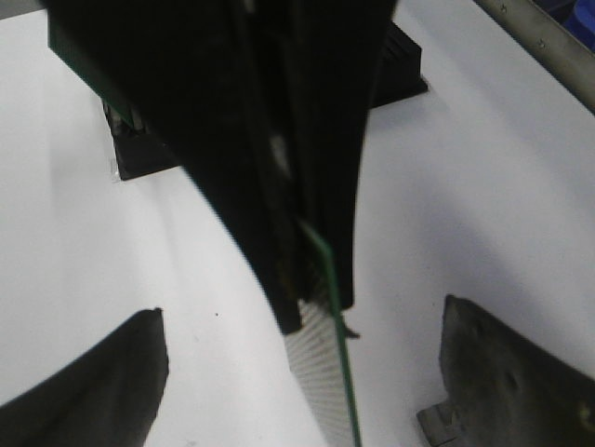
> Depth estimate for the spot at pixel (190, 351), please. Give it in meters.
0.285 m
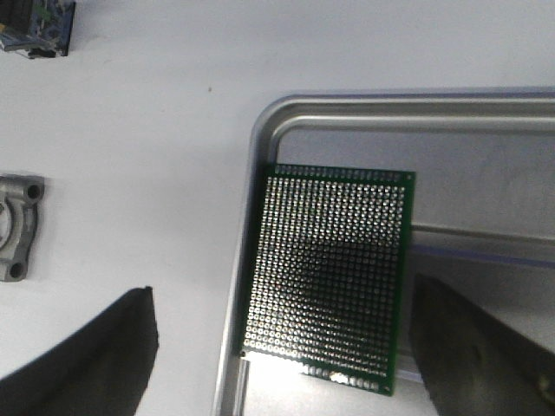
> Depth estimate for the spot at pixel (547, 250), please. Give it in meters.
0.143 m
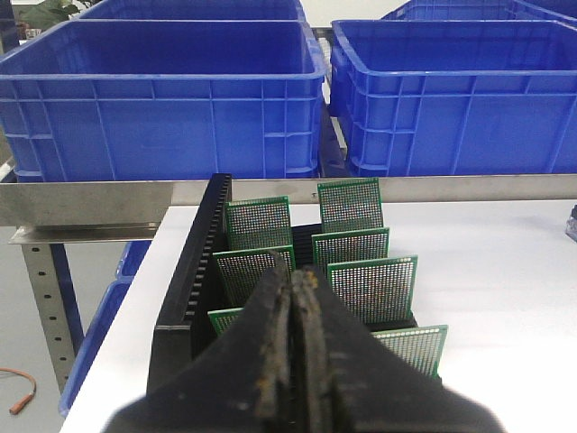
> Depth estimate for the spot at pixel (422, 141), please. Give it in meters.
0.603 m
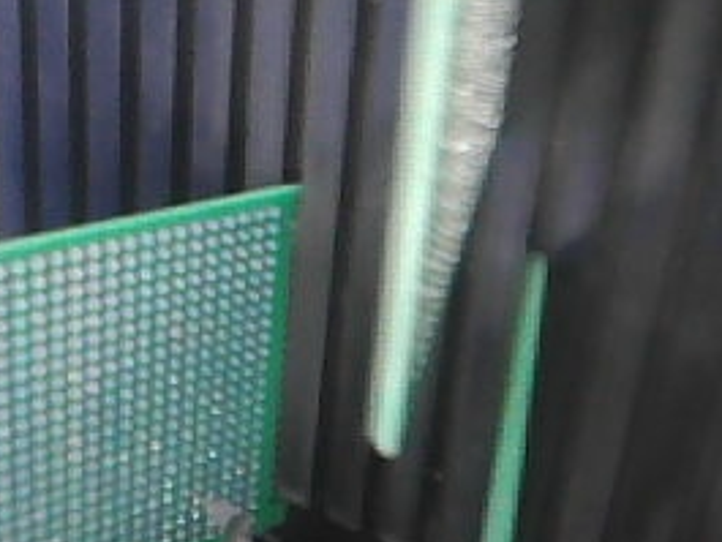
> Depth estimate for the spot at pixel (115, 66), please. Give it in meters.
0.196 m
